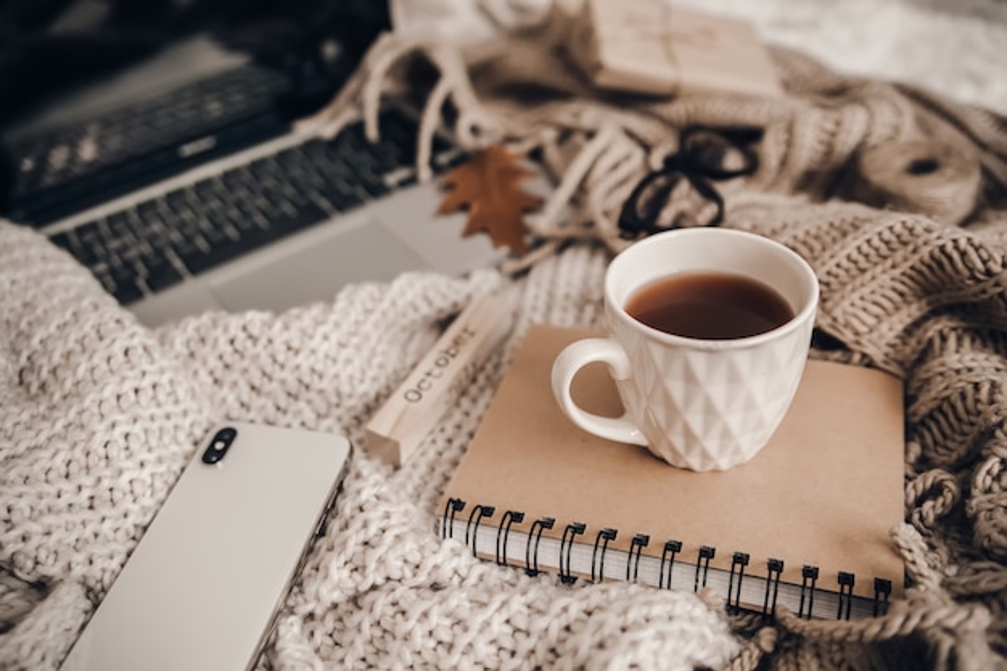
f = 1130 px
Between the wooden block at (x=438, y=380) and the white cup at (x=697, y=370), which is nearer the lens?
white cup

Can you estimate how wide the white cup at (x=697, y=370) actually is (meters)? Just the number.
0.096

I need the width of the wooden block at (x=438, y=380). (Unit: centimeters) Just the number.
2.5

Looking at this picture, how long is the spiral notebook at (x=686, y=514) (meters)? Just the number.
0.195

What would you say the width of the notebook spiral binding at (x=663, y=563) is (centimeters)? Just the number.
1.9

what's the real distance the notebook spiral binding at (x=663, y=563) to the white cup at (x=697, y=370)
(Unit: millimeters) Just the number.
84

